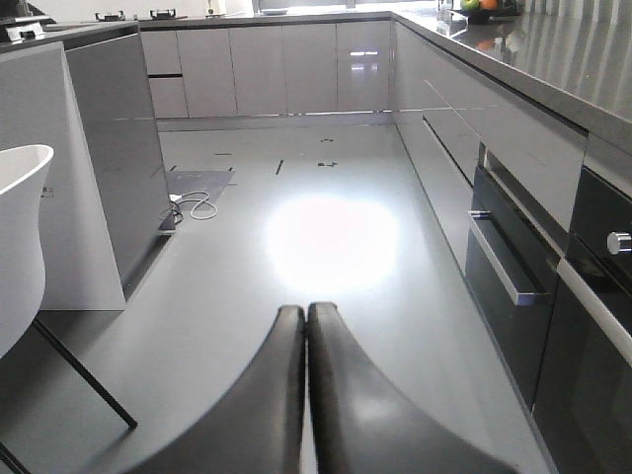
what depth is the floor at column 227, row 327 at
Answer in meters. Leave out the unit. 1.61
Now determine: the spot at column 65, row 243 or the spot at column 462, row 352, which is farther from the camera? spot at column 65, row 243
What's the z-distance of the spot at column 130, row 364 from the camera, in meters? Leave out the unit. 1.47
